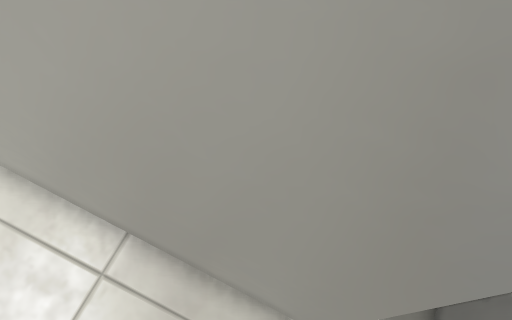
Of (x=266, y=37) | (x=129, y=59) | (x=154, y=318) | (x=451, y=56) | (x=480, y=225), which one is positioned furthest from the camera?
(x=154, y=318)

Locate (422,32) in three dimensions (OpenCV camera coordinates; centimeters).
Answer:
(6.6, -5.0, 18.8)

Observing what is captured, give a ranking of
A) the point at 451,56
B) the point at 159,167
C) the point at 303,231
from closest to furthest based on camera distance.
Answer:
1. the point at 451,56
2. the point at 303,231
3. the point at 159,167

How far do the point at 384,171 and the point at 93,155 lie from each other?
0.386 meters

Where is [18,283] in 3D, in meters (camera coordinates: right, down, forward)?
(-0.433, 0.225, 0.870)

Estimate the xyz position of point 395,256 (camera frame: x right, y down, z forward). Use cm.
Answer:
(11.7, 8.1, 40.0)

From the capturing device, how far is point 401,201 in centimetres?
31.3

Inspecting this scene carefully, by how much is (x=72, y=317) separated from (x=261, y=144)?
0.687m

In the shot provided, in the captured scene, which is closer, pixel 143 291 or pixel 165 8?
pixel 165 8

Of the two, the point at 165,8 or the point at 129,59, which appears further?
the point at 129,59

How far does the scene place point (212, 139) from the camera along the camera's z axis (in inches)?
14.49

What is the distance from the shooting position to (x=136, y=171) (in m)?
0.539

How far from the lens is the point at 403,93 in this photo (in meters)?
0.223

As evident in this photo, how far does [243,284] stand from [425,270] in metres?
0.482

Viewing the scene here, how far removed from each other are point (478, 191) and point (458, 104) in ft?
0.240

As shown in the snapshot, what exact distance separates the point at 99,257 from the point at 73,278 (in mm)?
58

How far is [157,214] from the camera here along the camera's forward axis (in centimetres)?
67.6

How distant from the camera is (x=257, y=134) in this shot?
0.326 m

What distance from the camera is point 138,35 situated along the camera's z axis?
0.945ft

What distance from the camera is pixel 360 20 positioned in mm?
197

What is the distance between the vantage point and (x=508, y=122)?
208 millimetres

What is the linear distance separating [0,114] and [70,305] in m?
0.416

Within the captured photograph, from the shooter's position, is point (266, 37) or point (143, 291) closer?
point (266, 37)
